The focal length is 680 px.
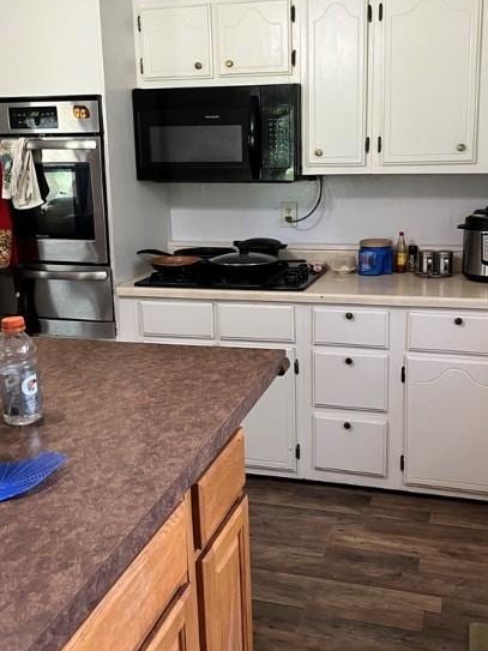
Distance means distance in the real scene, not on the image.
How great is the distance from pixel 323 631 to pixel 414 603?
32 cm

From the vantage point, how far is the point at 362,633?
6.89 feet

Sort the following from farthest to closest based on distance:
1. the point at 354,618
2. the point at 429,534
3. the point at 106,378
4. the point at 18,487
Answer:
the point at 429,534 > the point at 354,618 > the point at 106,378 > the point at 18,487

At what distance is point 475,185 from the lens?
303 centimetres

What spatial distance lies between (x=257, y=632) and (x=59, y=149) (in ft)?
6.76

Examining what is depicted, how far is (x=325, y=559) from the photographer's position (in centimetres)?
247

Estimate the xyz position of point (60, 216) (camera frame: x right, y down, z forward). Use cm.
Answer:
(-81, -48, 301)

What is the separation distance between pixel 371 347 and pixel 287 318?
14.2 inches

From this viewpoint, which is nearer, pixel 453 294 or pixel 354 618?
pixel 354 618

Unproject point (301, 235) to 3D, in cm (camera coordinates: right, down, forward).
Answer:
(29, -45, 334)

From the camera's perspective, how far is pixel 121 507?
1011 mm

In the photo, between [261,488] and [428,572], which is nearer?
[428,572]

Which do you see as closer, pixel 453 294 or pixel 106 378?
pixel 106 378

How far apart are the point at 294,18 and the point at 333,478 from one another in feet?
6.46

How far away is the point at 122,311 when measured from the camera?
9.93 feet

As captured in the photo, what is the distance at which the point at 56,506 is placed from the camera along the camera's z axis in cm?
102

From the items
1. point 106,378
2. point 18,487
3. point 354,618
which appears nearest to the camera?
point 18,487

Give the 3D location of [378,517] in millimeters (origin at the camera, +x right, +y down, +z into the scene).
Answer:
(536, 762, 2724)

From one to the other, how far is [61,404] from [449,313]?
5.49ft

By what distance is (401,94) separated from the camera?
9.04 ft

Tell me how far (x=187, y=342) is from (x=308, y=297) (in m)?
0.58

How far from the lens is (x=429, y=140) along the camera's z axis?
2772 millimetres

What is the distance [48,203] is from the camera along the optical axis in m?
3.00
